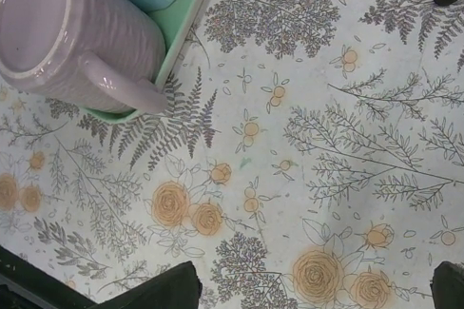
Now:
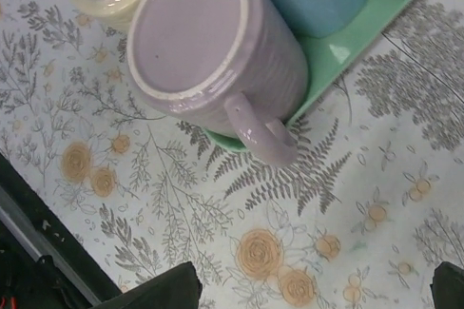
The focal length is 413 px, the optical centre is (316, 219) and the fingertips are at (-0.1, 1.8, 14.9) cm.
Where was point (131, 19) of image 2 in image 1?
out of view
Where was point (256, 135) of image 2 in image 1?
[113, 81]
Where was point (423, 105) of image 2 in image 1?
[260, 27]
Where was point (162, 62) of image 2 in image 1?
[22, 51]
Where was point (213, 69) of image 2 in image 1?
[56, 36]
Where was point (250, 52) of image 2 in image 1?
[81, 12]
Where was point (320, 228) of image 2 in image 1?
[211, 161]
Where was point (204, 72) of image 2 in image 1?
[51, 41]
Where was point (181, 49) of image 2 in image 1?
[32, 34]
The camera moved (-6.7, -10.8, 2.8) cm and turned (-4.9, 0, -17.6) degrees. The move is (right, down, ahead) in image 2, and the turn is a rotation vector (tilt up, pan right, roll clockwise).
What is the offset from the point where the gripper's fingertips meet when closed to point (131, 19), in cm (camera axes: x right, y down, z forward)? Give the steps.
Match in image 1: out of view, so can't triangulate
Estimated depth: about 28.5 cm
Right of the camera: about -12.9 cm
Down from the camera: about -14.0 cm
Offset = (right, down, depth) - fingertips = (-12.9, -14.0, 28.5) - (-0.1, 1.8, 14.9) = (-12.8, -15.8, 13.6) cm
Between the fingers? no
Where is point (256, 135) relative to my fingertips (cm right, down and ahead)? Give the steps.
Match in image 1: (113, 81)
Lens distortion: small
Without the rotation = (113, 81) rotated by (4.9, 0, 17.6) degrees = (164, -17)
Disparity in y = -17 - 135 = -152 px
Pixels from centre = -17 - 219 = -236 px
Depth = (focal length * move down - pixels from centre * move ahead) / disparity = (413 * (-10.8) - (-236) * 2.8) / (-152) = (-4460.4 - (-660.8)) / (-152) = -3799.6 / (-152) = 25.0 cm
Right of the camera = (x - centre x) * depth / focal length = (256 - 316) * 25.0 / 413 = -3.6 cm
Down from the camera = (y - centre y) * depth / focal length = (135 - 219) * 25.0 / 413 = -5.1 cm
Offset = (right, down, depth) - fingertips = (-3.6, -5.1, 25.0) - (-0.1, 1.8, 14.9) = (-3.5, -6.9, 10.1) cm
Between the fingers? no
